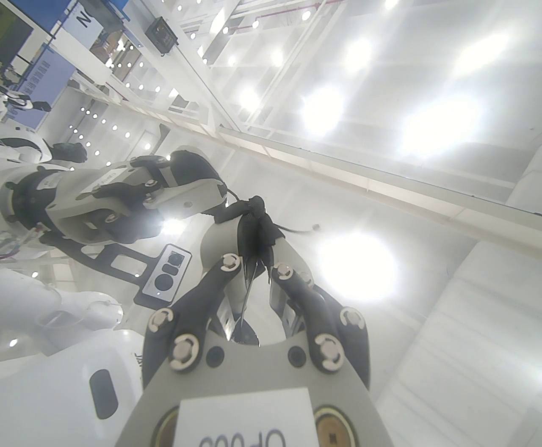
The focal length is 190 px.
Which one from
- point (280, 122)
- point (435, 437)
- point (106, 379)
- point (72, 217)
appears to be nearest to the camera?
point (72, 217)

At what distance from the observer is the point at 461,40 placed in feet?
8.806

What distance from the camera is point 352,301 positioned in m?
2.295

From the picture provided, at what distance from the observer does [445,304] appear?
1.789 meters

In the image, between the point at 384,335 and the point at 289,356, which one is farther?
the point at 384,335

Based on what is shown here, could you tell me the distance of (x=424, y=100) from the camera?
2607 mm

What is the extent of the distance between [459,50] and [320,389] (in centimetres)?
454.2

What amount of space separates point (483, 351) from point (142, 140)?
771.9cm

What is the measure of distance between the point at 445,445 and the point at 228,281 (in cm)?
251.1

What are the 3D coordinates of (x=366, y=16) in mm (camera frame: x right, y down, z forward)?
(2015, -3920, 3597)

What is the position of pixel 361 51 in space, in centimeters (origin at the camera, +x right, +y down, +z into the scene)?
(183.3, -308.6, 342.4)

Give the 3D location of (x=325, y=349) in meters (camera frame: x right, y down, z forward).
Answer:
(0.022, 0.044, 0.064)

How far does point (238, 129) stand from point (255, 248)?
357.3cm

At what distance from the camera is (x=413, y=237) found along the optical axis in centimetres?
235.6

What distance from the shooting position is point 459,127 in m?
2.119

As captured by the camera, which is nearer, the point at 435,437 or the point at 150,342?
the point at 150,342

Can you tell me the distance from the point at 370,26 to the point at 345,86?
1.299m

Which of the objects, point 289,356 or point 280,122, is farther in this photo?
point 280,122

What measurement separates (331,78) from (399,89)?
1198 millimetres

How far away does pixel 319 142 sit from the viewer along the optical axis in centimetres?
307.1

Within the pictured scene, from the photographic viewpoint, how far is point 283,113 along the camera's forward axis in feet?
11.759

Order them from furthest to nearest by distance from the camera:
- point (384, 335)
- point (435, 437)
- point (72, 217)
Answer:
point (384, 335) > point (435, 437) > point (72, 217)

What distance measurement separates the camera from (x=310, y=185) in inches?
129.21
